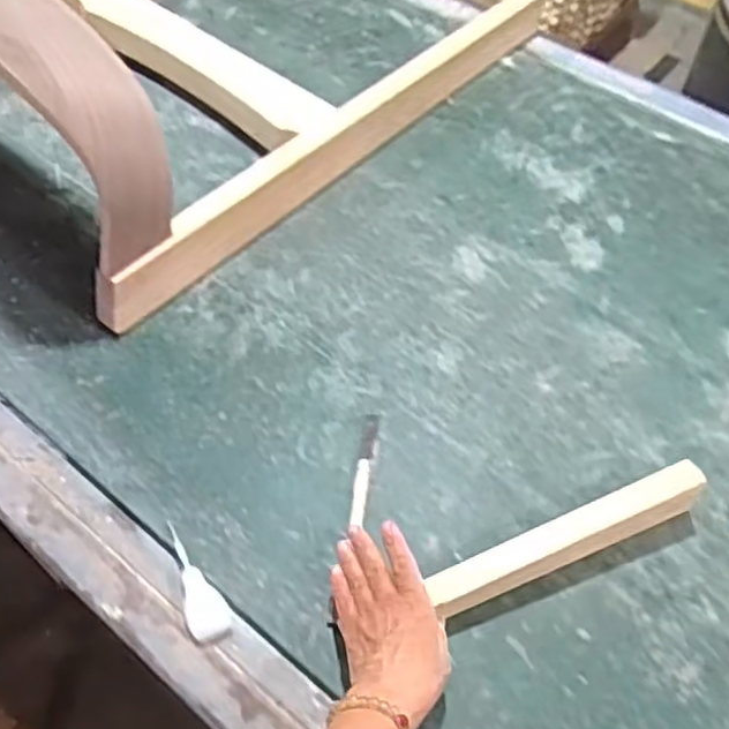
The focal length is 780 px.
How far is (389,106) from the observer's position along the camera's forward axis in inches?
37.68

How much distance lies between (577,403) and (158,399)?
0.400 meters

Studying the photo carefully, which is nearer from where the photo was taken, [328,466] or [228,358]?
[328,466]

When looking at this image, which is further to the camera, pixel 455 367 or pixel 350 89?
pixel 350 89

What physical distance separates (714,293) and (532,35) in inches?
17.83

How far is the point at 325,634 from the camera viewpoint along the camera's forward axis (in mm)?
607

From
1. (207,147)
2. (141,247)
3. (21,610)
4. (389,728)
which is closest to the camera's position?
(389,728)

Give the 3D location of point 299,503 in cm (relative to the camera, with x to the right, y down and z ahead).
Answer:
(-5.9, 12.5, 68.6)

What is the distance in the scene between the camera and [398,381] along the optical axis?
76.8 cm

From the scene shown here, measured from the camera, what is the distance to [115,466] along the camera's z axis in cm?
70.4

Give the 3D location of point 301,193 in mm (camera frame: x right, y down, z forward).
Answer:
(-71, -183, 894)

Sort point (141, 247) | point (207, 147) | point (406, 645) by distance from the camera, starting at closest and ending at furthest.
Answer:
point (406, 645), point (141, 247), point (207, 147)

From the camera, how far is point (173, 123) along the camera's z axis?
101.7cm

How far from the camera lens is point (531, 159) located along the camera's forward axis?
3.174ft

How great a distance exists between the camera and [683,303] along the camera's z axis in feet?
2.738

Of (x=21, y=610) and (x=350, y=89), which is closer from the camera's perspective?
(x=350, y=89)

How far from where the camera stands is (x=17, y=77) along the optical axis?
2.163 feet

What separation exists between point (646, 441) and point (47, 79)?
23.93 inches

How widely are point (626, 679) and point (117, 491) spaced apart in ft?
1.500

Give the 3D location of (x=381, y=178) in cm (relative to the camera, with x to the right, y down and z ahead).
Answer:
(1.7, -20.9, 94.5)

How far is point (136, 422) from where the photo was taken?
0.732 metres

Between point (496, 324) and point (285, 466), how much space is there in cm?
26.7

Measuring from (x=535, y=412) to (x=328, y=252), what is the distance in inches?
11.43
